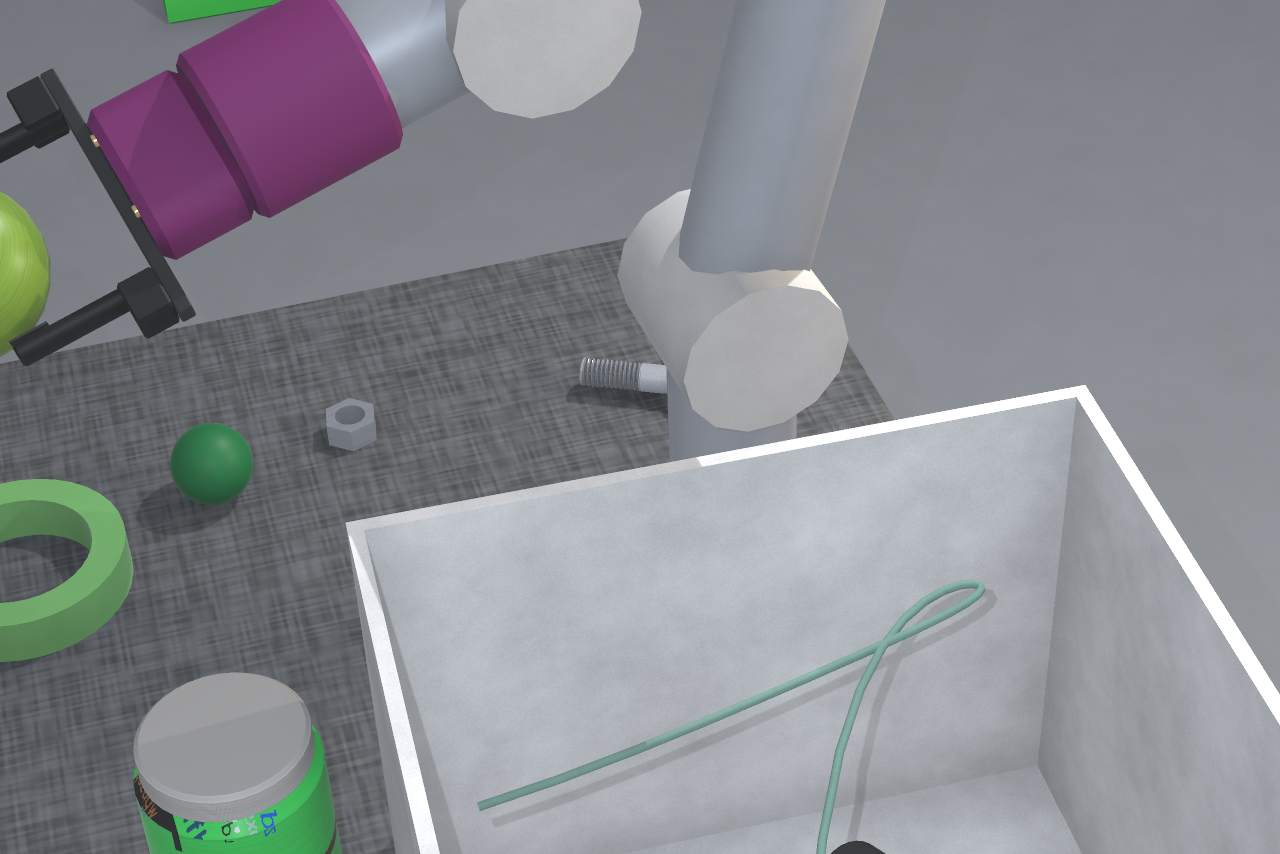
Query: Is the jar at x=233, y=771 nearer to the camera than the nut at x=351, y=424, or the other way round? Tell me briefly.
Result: That would be the jar.
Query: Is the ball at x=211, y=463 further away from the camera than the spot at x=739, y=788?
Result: yes
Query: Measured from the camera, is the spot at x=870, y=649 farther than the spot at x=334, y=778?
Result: no
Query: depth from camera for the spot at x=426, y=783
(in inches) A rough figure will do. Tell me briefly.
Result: The spot at x=426, y=783 sits about 40 in away.
